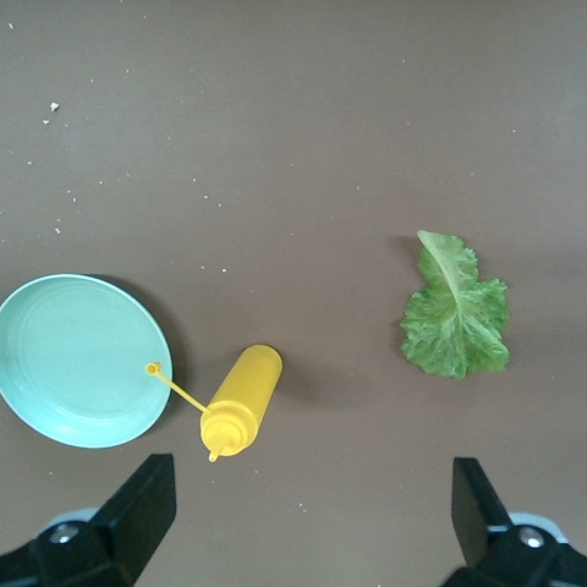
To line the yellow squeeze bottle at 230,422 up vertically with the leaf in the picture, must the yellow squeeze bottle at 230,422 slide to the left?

no

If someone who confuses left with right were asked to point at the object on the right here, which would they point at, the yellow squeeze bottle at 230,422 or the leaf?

the yellow squeeze bottle

